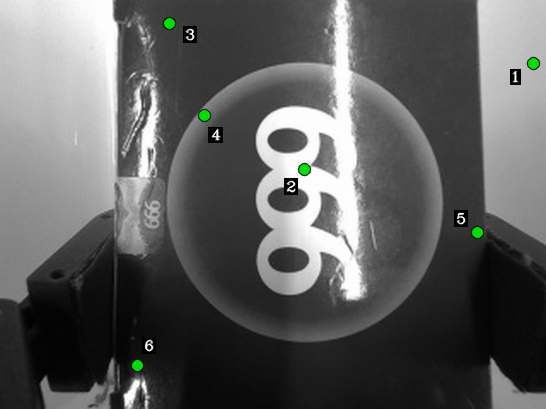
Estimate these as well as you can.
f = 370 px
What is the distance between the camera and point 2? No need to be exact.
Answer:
8cm
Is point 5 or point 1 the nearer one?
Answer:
point 5
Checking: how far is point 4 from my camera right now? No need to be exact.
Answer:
8cm
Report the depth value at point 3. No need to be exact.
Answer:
8cm
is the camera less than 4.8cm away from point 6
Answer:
no
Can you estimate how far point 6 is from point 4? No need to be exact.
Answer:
5cm
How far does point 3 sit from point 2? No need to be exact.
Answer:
4cm
